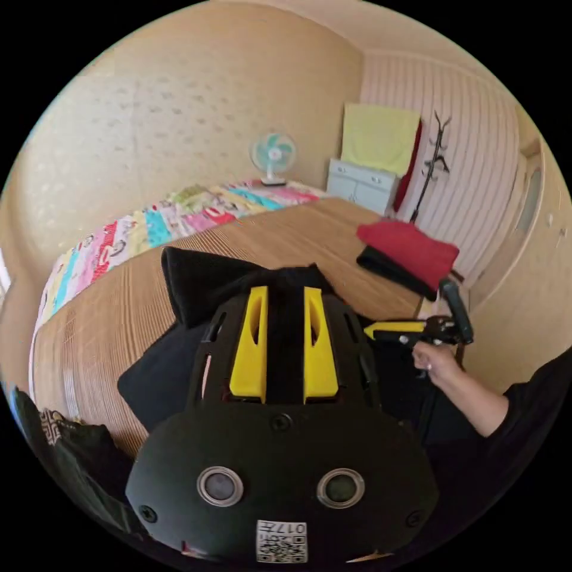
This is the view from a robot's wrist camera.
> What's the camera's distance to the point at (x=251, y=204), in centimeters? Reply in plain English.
Seen from the camera, the point at (x=251, y=204) lies at a depth of 117.5 centimeters.
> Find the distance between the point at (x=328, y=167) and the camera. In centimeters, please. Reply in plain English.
The estimated depth of the point at (x=328, y=167) from the camera is 236.5 centimeters.
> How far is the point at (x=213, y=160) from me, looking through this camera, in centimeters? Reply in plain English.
The point at (x=213, y=160) lies at roughly 135.8 centimeters from the camera.
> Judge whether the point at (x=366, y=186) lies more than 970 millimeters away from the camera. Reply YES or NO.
YES.
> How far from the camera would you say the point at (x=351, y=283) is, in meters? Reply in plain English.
Measured from the camera, the point at (x=351, y=283) is 0.589 meters away.
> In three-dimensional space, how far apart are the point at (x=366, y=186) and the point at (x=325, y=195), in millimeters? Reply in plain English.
The point at (x=366, y=186) and the point at (x=325, y=195) are 1319 millimeters apart.
